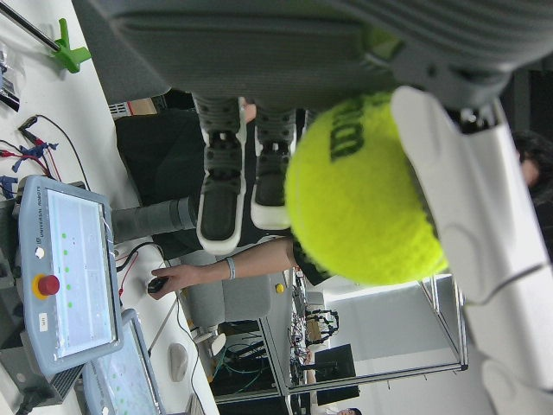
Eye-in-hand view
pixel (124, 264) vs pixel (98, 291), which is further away pixel (124, 264)
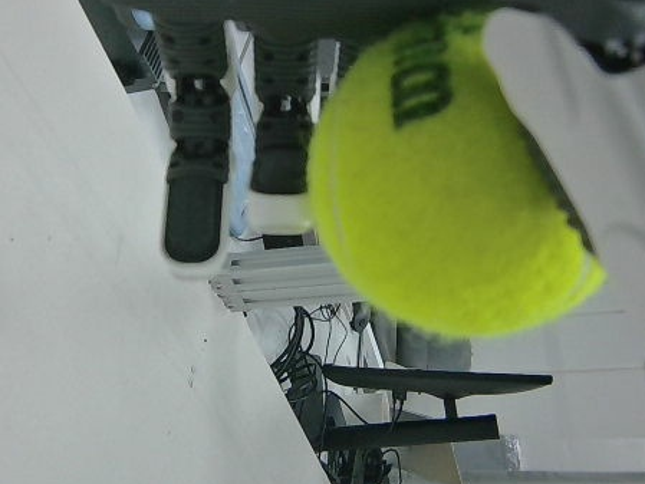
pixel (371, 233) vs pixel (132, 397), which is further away pixel (132, 397)
